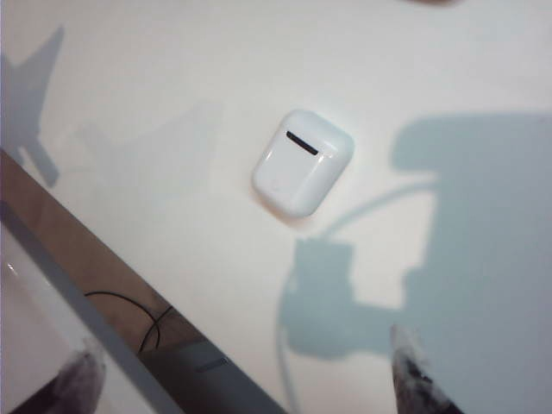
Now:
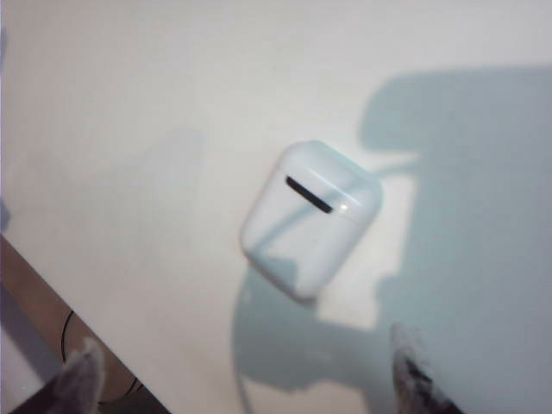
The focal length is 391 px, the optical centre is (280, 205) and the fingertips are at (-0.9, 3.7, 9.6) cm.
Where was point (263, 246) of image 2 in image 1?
[269, 180]
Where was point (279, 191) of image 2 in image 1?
[281, 142]
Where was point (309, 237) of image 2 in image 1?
[302, 172]
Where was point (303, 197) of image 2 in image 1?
[298, 145]
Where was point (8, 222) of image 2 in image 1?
[56, 180]
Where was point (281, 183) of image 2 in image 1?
[283, 136]
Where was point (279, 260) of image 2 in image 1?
[280, 189]
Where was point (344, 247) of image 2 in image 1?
[326, 180]
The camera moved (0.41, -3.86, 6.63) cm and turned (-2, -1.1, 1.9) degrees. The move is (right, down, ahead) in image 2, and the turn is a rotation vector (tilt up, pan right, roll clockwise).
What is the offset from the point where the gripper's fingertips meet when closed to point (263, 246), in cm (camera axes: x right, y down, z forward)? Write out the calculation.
In image 1: (269, 180)
Lens distortion: small
Without the rotation = (269, 180) rotated by (2, 1.1, -1.9) degrees = (275, 167)
Parallax in y = 167 − 246 = -79 px
Pixels from centre = 167 − 205 = -38 px
Depth = (focal length × move down − pixels from centre × move ahead) / parallax = (391 × (-3.86) − (-38) × 6.63) / (-79) = (-1509.26 − (-251.94)) / (-79) = -1257.32 / (-79) = 15.9 cm
Right of the camera = (x − centre x) × depth / focal length = (263 − 280) × 15.9 / 391 = -0.7 cm
Down from the camera = (y − centre y) × depth / focal length = (246 − 205) × 15.9 / 391 = 1.7 cm
Offset = (right, down, depth) − fingertips = (-0.7, 1.7, 15.9) − (-0.9, 3.7, 9.6) = (0.2, -2.0, 6.3) cm
Is that point where the fingertips would close? no
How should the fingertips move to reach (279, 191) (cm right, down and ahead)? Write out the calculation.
In image 1: (281, 142)
Lens distortion: small
Without the rotation = (281, 142) rotated by (2, 1.1, -1.9) degrees = (286, 128)
Parallax in y = 128 − 191 = -63 px
Pixels from centre = 128 − 205 = -77 px
Depth = (focal length × move down − pixels from centre × move ahead) / parallax = (391 × (-3.86) − (-77) × 6.63) / (-63) = (-1509.26 − (-510.51)) / (-63) = -998.75 / (-63) = 15.9 cm
Right of the camera = (x − centre x) × depth / focal length = (279 − 280) × 15.9 / 391 = 0.0 cm
Down from the camera = (y − centre y) × depth / focal length = (191 − 205) × 15.9 / 391 = -0.6 cm
Offset = (right, down, depth) − fingertips = (0.0, -0.6, 15.9) − (-0.9, 3.7, 9.6) = (0.9, -4.3, 6.3) cm
Is that point where the fingertips would close? no
